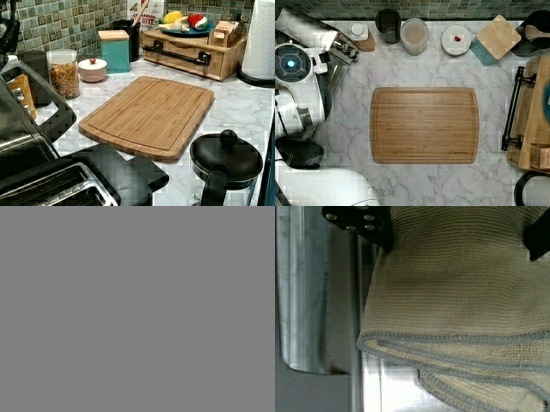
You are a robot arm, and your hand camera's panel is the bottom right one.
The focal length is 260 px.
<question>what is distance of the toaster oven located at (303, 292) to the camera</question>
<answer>0.301 meters</answer>
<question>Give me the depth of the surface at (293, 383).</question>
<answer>0.134 meters</answer>
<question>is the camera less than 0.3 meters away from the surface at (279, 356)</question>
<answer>Yes</answer>
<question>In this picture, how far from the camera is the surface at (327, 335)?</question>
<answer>0.177 meters</answer>
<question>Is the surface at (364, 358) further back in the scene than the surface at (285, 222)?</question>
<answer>No</answer>
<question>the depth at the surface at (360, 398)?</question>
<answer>0.158 meters</answer>
